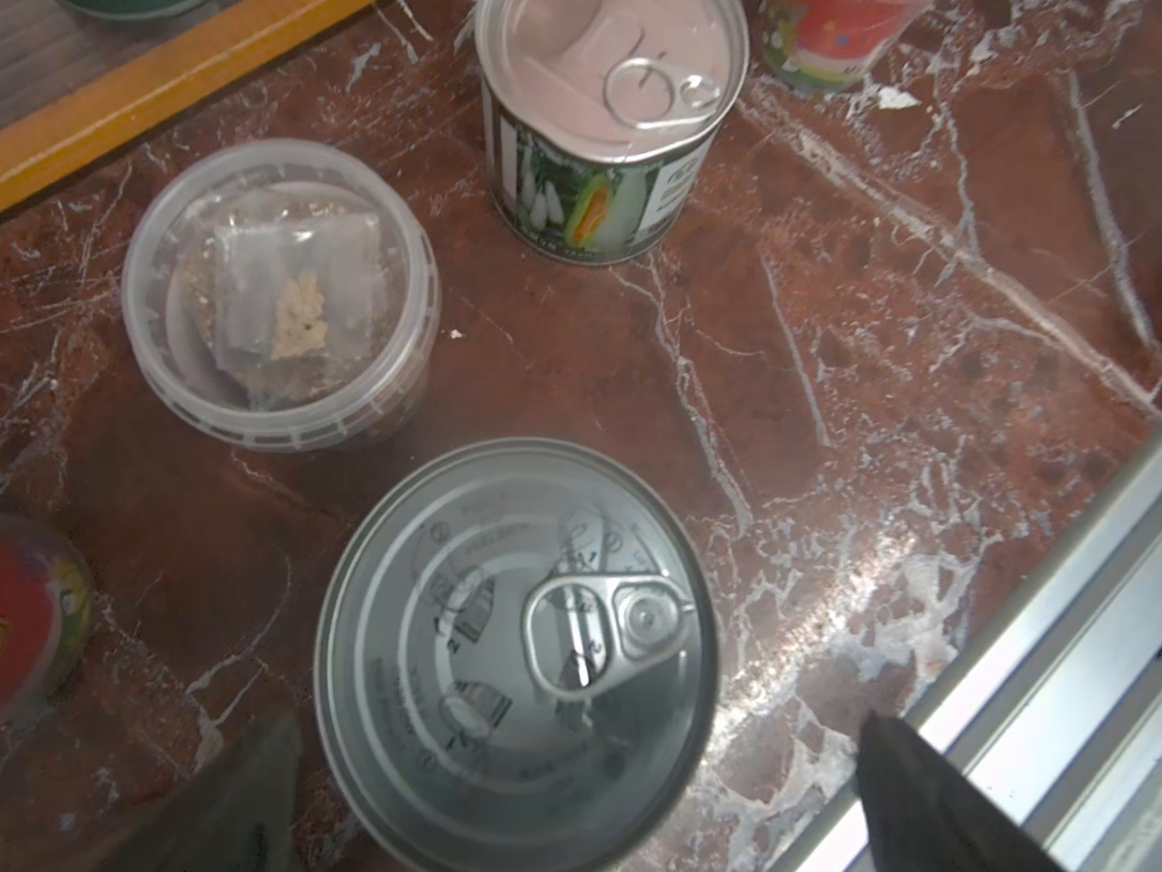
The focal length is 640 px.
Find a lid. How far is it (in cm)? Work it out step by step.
Position in the image: (515, 652)
Endpoints: (316, 665), (716, 665)
Size in the image = 716 - 316 = 400 px
Actual size ≈ 7.4 cm
Distance = focal length * actual size / size in the image = 640 * 7.4 / 400 = 11.8 cm
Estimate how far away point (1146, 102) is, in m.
0.27
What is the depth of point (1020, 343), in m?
0.24
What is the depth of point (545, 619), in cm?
12.3
